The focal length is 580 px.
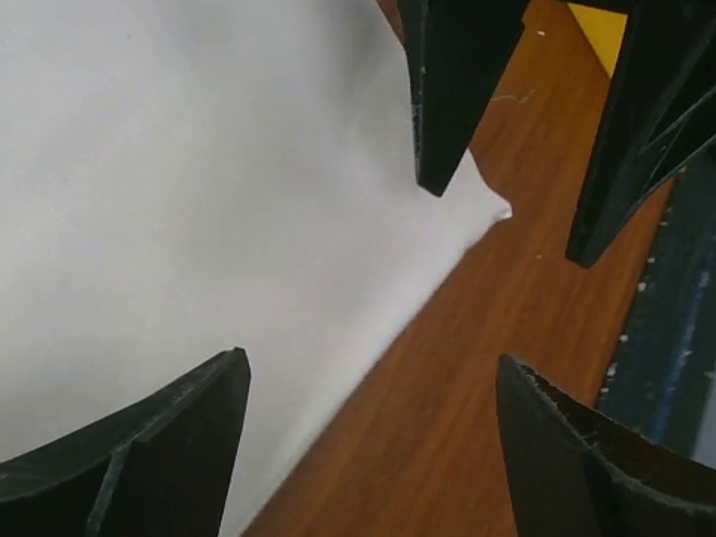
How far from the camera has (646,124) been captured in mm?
135

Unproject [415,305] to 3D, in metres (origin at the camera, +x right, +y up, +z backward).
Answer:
(0.025, -0.016, -0.251)

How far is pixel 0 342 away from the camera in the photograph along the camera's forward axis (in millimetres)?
167

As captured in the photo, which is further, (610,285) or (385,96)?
(610,285)

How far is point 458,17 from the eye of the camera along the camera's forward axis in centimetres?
17.3

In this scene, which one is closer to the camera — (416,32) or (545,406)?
(545,406)

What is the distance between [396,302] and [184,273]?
8.9 centimetres

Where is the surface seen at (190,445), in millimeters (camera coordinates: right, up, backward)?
(-30, -32, -108)

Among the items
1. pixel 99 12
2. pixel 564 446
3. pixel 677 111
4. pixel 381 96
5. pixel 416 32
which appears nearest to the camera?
pixel 564 446

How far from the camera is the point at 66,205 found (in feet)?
0.587

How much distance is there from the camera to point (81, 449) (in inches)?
3.40

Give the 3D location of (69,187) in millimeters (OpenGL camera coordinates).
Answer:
(-86, 24, -180)

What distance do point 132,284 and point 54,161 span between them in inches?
1.66

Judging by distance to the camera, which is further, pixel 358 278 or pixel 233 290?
pixel 358 278

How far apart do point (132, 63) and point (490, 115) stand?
177 mm

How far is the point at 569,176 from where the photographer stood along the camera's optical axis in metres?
0.339

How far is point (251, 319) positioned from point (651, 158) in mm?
138

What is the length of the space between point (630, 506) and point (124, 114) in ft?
0.598

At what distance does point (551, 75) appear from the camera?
0.336 metres

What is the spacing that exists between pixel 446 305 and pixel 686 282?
24.4 cm

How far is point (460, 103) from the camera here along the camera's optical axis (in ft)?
0.627

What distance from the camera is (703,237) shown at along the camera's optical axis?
1.419 ft

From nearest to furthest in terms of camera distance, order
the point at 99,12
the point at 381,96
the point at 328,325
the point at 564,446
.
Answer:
the point at 564,446
the point at 99,12
the point at 328,325
the point at 381,96
